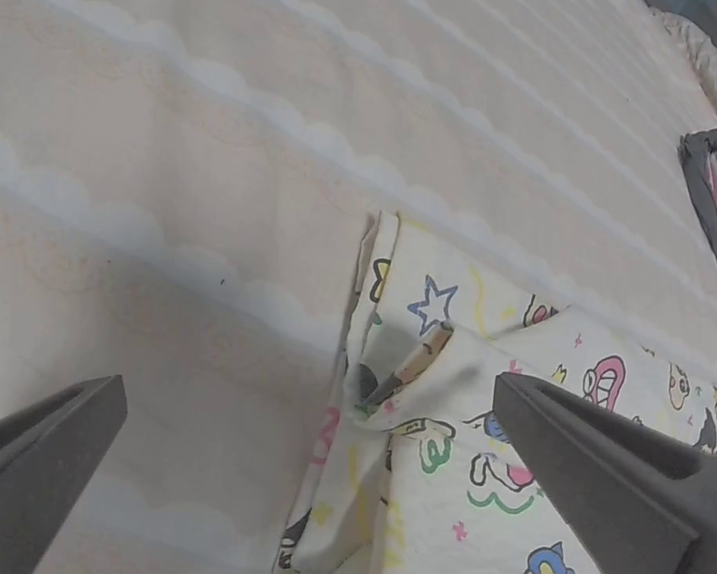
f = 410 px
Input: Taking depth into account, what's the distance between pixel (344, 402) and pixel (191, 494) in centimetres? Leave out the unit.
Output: 6.0
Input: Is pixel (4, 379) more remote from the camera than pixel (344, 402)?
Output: no
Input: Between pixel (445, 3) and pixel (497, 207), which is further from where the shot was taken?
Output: pixel (445, 3)
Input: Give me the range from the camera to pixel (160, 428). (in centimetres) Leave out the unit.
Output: 11.5
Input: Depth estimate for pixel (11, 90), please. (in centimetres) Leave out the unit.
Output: 10.0
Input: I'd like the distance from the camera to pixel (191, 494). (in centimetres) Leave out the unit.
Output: 11.5
